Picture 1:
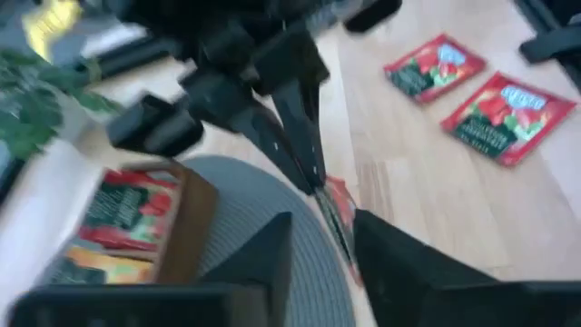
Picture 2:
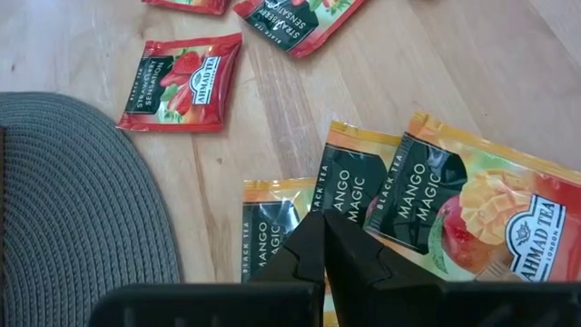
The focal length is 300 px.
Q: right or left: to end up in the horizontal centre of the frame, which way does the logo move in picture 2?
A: left
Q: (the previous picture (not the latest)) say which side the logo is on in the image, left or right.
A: right
